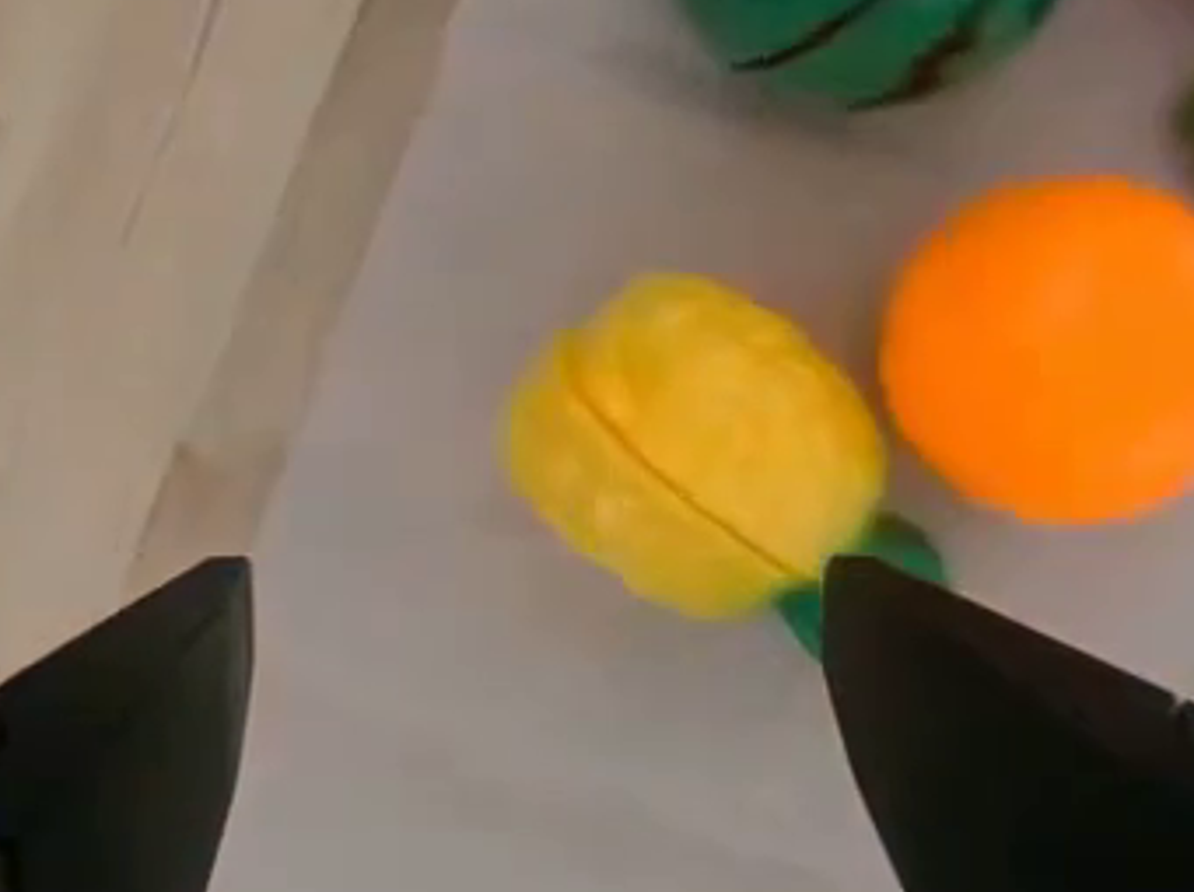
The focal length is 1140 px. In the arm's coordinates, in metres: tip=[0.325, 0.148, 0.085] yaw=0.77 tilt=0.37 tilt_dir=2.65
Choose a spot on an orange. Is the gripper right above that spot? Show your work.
Orange: at (1080, 309)
Spot straight below the gripper: (567, 529)
Gap right in the image ≈ 0.071 m
Gap up in the image ≈ 0.032 m
Image right, in the arm's axes = (cos(yaw), sin(yaw)) = (cos(0.77), sin(0.77)) = (0.718, 0.696)
Image up, in the arm's axes = (-sin(yaw), cos(yaw)) = (-0.696, 0.718)
Move = gap right · image right + gap up · image up = 0.071 · (0.718, 0.696) + 0.032 · (-0.696, 0.718) = (0.029, 0.072) m
Target = tip + move = (0.325, 0.148) + (0.029, 0.072) = (0.354, 0.220) m
Length of the move = √(0.029² + 0.072²) = 0.078 m
Lined up (within 0.02 m)? 0.078 ≥ 0.02, so no
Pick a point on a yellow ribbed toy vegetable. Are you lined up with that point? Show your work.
Yellow ribbed toy vegetable: at (691, 446)
Spot straight below the gripper: (567, 529)
Gap right in the image ≈ 0.017 m
Gap up in the image ≈ 0.012 m
Image right, in the arm's axes = (cos(yaw), sin(yaw)) = (cos(0.77), sin(0.77)) = (0.718, 0.696)
Image up, in the arm's axes = (-sin(yaw), cos(yaw)) = (-0.696, 0.718)
Move = gap right · image right + gap up · image up = 0.017 · (0.718, 0.696) + 0.012 · (-0.696, 0.718) = (0.004, 0.020) m
Target = tip + move = (0.325, 0.148) + (0.004, 0.020) = (0.329, 0.168) m
Length of the move = √(0.004² + 0.020²) = 0.02040 m
Lined up (within 0.02 m)? 0.02040 ≥ 0.02, so no
